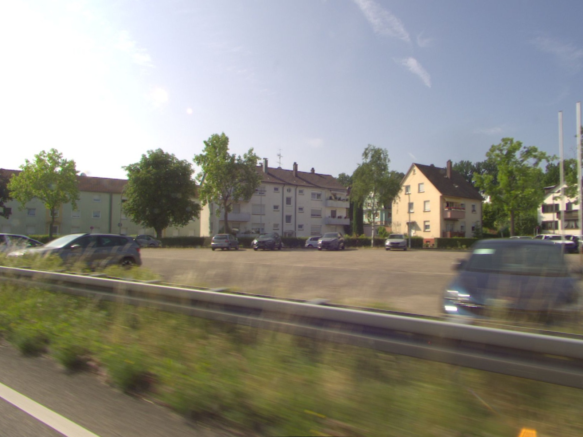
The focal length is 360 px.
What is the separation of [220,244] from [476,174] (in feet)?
90.9

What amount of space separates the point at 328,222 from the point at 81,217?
40.3 metres

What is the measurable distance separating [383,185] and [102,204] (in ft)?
158

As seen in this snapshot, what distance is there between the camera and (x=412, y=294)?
377 inches

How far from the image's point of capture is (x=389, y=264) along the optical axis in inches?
694

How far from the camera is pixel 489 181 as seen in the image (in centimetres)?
3620

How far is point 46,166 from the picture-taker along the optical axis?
3794 cm

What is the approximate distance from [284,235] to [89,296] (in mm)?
49445

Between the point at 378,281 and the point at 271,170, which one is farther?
the point at 271,170

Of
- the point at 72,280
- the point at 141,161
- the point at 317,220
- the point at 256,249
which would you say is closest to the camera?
the point at 72,280

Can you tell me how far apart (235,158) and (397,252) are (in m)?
20.7

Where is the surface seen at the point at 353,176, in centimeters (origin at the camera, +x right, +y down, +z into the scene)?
(632, -404, 3589)

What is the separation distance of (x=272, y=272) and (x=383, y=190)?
26372 mm

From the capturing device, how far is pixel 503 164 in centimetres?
3662

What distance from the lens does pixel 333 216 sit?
189 ft

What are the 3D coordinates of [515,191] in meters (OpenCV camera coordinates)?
(24.33, -2.82, 37.84)

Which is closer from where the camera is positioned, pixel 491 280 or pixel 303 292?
pixel 491 280

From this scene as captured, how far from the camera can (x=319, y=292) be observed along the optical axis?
1012 centimetres

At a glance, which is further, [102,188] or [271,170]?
[102,188]

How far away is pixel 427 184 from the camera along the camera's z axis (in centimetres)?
5061

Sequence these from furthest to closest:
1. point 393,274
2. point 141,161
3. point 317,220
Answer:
point 317,220 → point 141,161 → point 393,274

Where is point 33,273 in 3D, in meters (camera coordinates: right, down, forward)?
(-4.33, 0.89, 6.21)

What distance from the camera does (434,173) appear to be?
53.2 m
